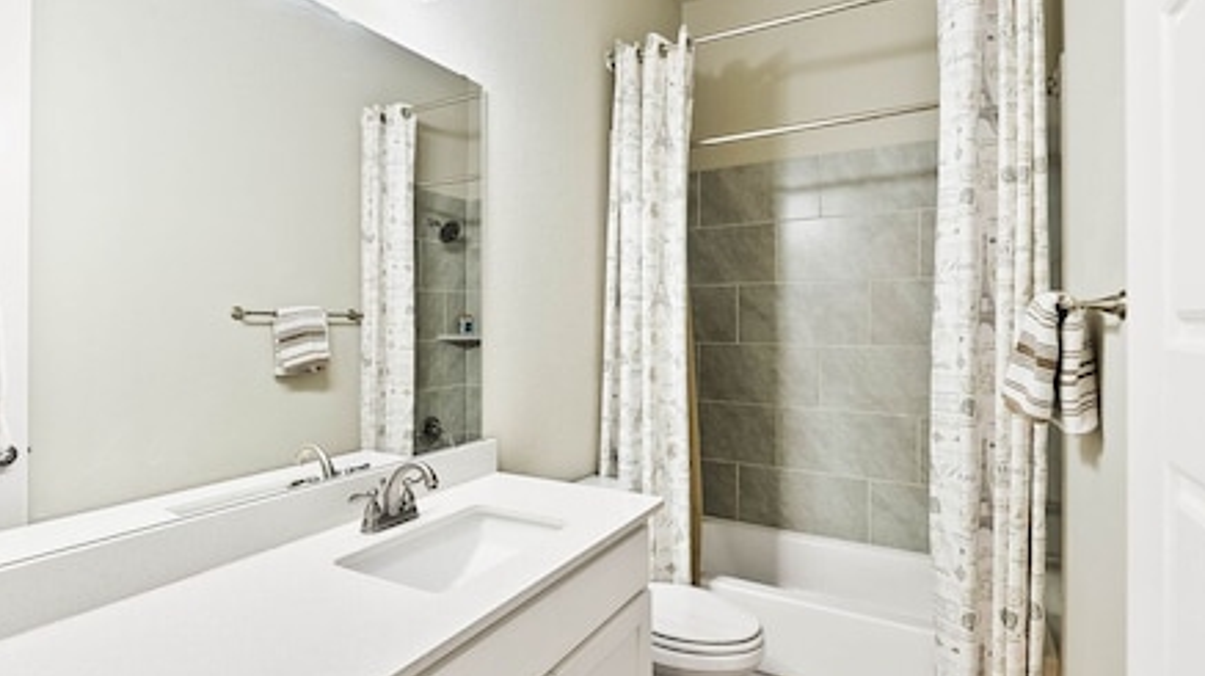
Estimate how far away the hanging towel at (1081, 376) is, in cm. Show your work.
Edge pixels: (1079, 308), (1078, 435)
Physical size ≈ 27.9 cm
Size in pixels = √((1079 - 1078)² + (435 - 308)²) = 127 px
Focal length ≈ 650 px
Distance = focal length · physical size / size in pixels = 650 · 27.9 / 127 = 142.8 cm
